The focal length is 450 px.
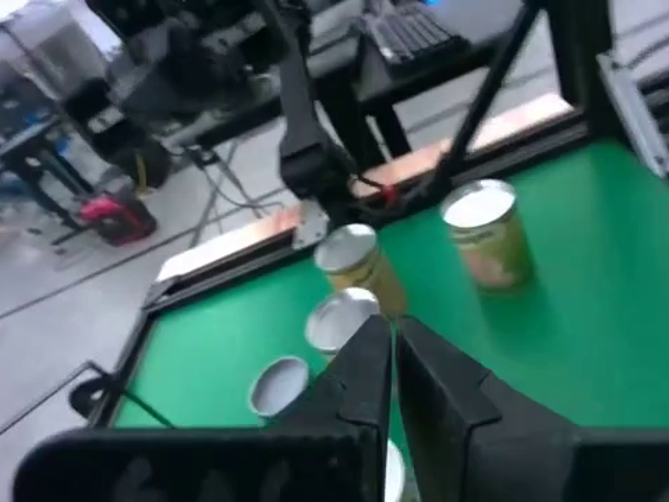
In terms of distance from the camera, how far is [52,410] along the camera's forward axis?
2303mm

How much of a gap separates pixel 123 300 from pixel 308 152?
266.6cm

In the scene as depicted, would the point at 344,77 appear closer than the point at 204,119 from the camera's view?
Yes

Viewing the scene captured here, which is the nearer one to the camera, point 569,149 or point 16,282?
point 569,149

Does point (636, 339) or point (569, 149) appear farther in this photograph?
point (569, 149)

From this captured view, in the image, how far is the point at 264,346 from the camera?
22.26 inches

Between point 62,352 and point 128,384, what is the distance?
98.65 inches

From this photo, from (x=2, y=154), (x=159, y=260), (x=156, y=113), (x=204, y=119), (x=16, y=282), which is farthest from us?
(x=16, y=282)

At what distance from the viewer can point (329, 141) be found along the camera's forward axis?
1.914ft

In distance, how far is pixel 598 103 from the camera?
549 millimetres

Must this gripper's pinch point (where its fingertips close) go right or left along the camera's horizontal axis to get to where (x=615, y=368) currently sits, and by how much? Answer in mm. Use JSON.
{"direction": "right", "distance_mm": 205}

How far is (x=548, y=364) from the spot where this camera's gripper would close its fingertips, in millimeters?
318

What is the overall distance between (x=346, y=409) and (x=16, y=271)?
5.22 metres

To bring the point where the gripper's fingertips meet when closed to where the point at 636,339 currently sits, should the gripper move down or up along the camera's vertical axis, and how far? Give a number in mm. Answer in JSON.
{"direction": "down", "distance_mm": 51}

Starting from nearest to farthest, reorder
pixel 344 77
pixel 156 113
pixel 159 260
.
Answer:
pixel 156 113 → pixel 344 77 → pixel 159 260

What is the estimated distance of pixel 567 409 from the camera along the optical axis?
33.6 centimetres

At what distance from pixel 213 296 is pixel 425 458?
673mm

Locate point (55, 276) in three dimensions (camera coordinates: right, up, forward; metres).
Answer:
(-2.295, -0.212, 3.770)

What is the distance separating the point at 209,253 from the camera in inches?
32.54

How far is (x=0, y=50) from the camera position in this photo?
4093 mm

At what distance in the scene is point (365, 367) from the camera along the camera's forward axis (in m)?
0.08

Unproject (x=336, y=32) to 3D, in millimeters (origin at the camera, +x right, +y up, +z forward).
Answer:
(5, 502, 1041)

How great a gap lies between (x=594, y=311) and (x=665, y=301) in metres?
0.05

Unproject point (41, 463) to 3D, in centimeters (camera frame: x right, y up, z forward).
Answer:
(-2.3, -1.7, 3.6)

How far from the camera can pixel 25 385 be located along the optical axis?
8.589ft

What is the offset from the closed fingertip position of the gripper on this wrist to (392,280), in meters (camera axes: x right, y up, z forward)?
(0.047, -0.012, 0.368)

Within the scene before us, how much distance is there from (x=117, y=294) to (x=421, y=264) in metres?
2.87
